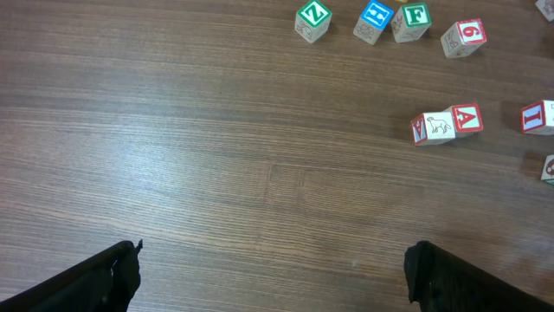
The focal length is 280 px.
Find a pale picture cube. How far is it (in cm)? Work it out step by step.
Location: (377, 13)
Edges: (361, 14), (384, 29)
Apparent size = sqrt((384 - 361)^2 + (29 - 14)^2) = 27 px
Physical size: about 3.1 cm
Depth = focal length * physical size / apparent size = 280 * 3.1 / 27 = 32.1 cm
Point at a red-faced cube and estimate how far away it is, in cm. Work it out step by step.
Location: (537, 113)
Edges: (537, 102), (537, 133)
Apparent size = 133 - 102 = 31 px
Physical size: about 3.4 cm
Depth = focal length * physical size / apparent size = 280 * 3.4 / 31 = 30.7 cm
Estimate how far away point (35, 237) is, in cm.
29.9
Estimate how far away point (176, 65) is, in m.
0.34
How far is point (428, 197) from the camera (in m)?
0.31
